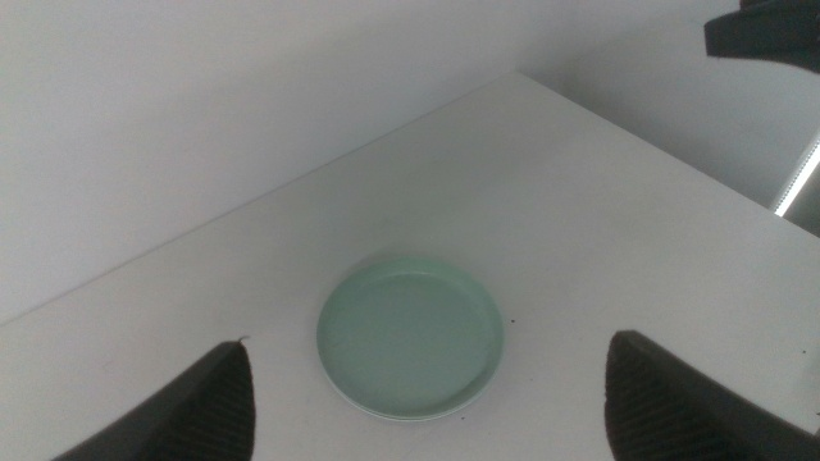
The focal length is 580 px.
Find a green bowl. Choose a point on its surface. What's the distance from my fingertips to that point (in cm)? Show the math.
Where the fingertips would meet: pixel (428, 381), depth ≈ 11.9 cm
Green bowl: pixel (410, 336), depth ≈ 61.7 cm
Ahead = object depth − fingertip depth = 61.7 − 11.9 = 49.8 cm
Right of the fingertips ≈ -0.3 cm
Down from the fingertips ≈ 8.1 cm
Straight-line distance = √(ahead² + right² + down²) = √(49.8² + (-0.3)² + 8.1²) = 50.5 cm
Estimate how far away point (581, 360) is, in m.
0.590
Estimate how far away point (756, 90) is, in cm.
79.2
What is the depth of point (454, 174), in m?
0.796
